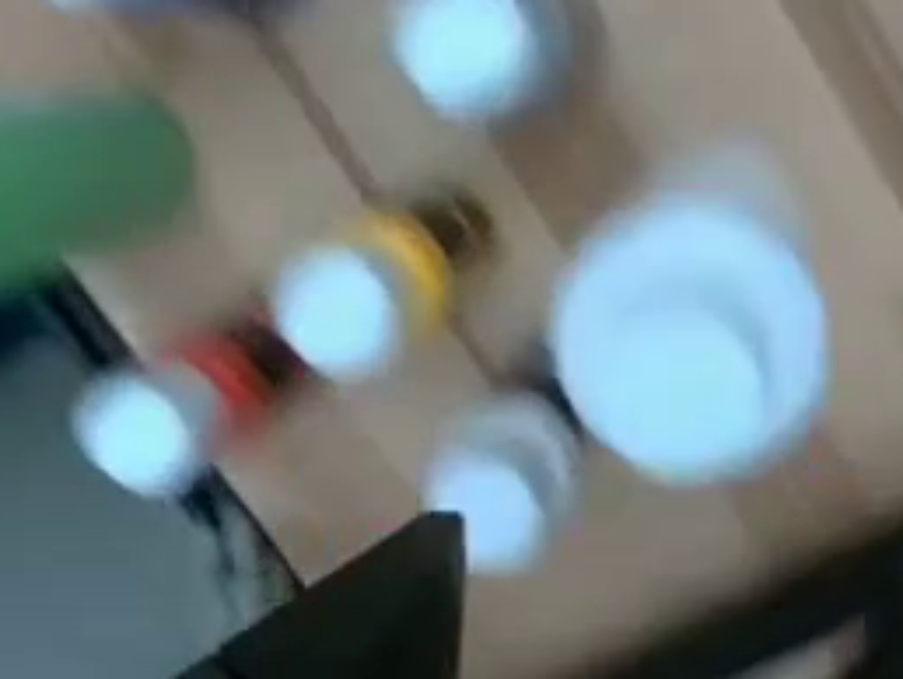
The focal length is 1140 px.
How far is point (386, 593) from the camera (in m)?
0.086
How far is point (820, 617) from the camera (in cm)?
34.9
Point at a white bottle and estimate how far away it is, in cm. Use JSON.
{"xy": [691, 306], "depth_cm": 18.4}
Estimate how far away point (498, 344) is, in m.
0.354
